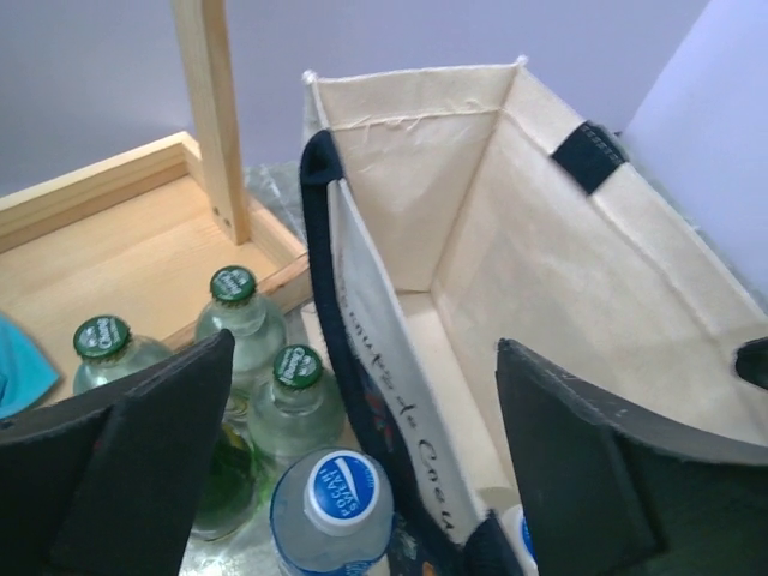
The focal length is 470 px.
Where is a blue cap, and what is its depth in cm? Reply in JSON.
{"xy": [342, 491], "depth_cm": 18.6}
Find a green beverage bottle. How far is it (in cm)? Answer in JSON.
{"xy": [238, 309], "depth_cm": 28.2}
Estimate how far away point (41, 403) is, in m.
0.372
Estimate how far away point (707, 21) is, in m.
0.633
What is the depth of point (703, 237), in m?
0.663
